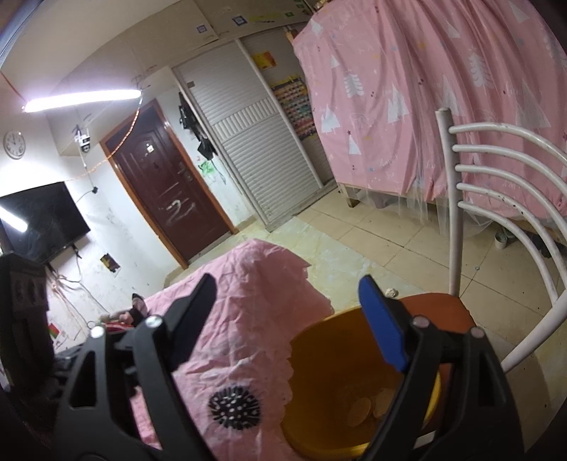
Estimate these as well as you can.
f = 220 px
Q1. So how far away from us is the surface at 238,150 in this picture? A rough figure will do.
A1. Approximately 198 cm.

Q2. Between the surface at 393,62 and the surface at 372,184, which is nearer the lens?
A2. The surface at 393,62.

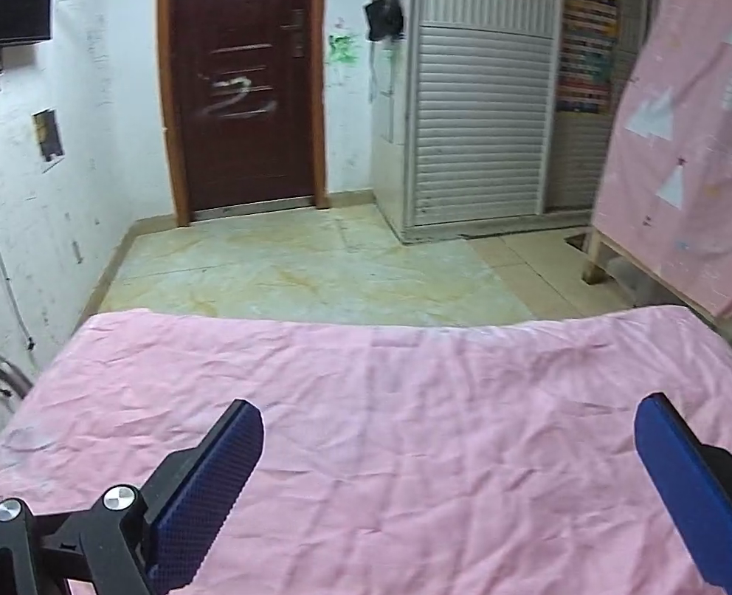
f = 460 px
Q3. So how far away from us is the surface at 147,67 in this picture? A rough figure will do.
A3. Approximately 202 cm.

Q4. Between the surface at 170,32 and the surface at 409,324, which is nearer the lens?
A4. The surface at 409,324.

